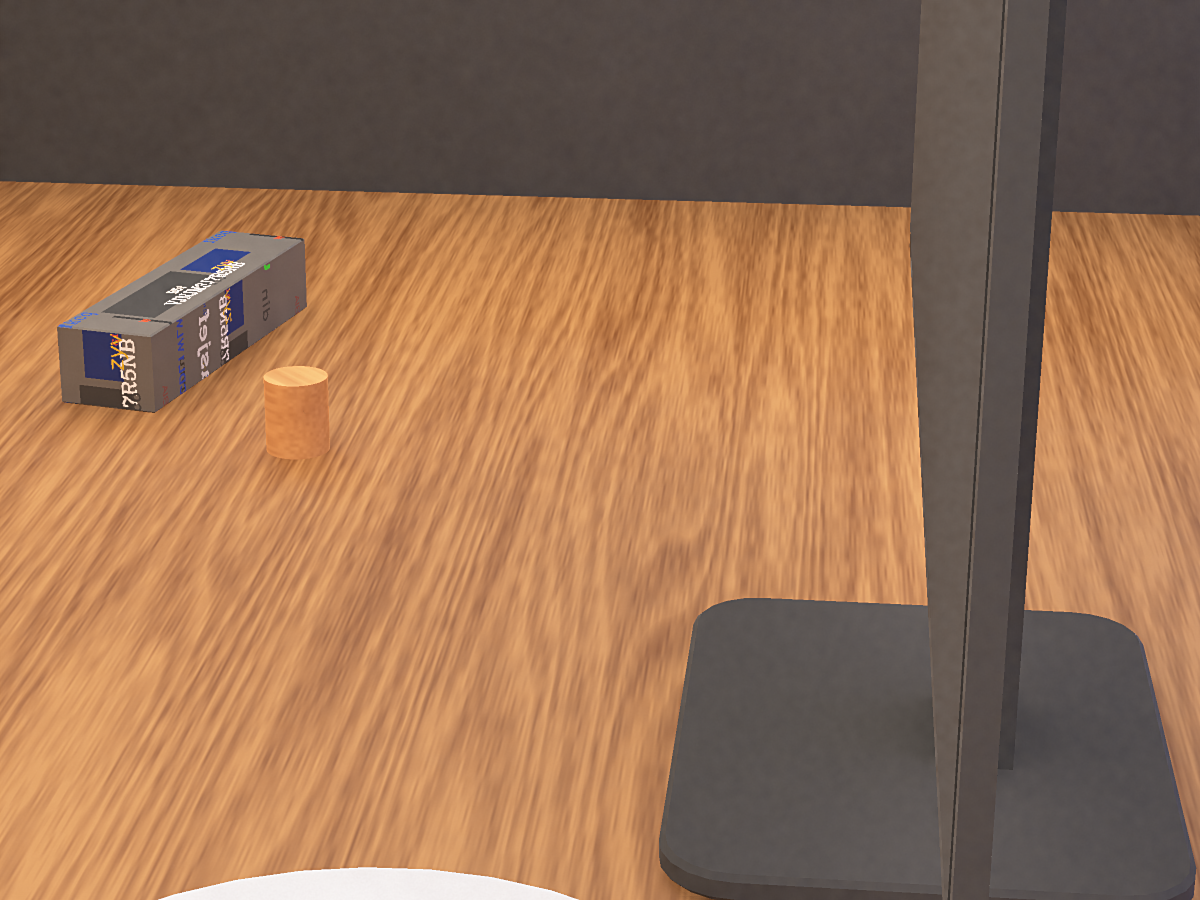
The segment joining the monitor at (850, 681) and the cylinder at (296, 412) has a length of 34 centimeters.
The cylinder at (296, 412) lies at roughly 116 centimeters from the camera.
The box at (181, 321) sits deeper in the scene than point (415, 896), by 48 centimeters.
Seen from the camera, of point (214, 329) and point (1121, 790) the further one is point (214, 329).
